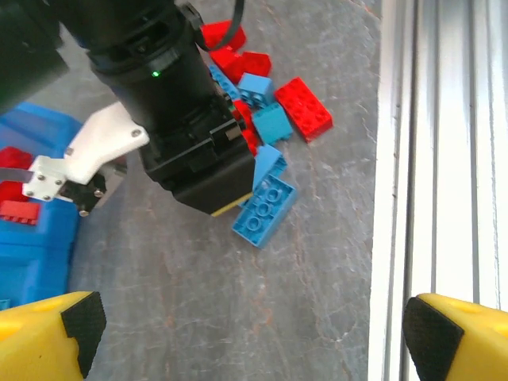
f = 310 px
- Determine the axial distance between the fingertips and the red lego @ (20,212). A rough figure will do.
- 24 cm
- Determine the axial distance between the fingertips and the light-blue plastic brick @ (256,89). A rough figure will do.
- 27 cm
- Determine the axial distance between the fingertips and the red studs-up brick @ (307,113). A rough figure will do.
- 25 cm
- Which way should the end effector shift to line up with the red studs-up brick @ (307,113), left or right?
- Right
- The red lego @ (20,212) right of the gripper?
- No
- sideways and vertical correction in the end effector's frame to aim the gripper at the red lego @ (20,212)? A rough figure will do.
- Left: 28 cm, down: 11 cm
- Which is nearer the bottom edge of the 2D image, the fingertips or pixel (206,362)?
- Pixel (206,362)
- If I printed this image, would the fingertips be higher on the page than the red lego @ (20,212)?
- No
